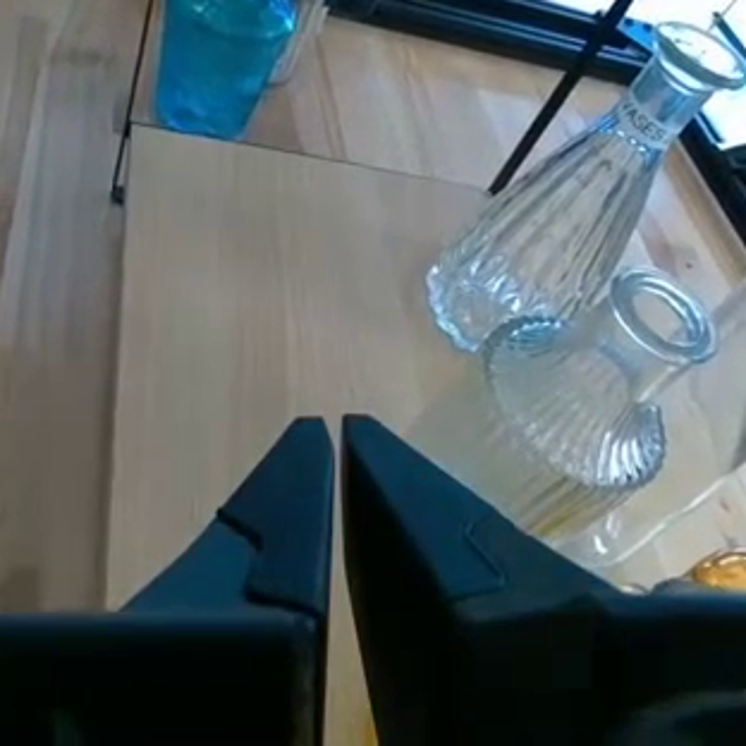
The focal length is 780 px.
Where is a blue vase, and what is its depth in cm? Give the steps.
Pixel: (228, 27)
Edges: (164, 35), (283, 47)
Apparent size = √((283 − 164)² + (47 − 35)²) = 120 px
Physical size ≈ 6.3 cm
Depth = focal length × physical size ÷ apparent size = 780 × 6.3 ÷ 120 = 41.0 cm
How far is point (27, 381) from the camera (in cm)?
32.6
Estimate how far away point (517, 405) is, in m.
0.217
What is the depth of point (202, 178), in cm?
36.5
